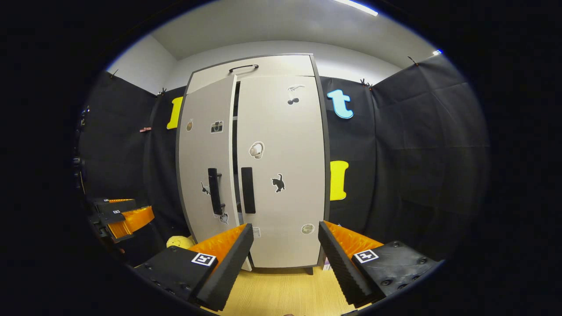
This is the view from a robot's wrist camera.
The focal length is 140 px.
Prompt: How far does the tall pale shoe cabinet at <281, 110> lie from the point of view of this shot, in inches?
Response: 15.8

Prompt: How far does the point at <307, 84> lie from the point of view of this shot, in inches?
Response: 15.8

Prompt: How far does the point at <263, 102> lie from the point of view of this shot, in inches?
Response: 15.8

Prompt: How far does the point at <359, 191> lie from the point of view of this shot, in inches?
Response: 38.2

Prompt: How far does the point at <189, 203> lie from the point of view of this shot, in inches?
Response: 15.6

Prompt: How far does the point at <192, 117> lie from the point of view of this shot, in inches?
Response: 14.9

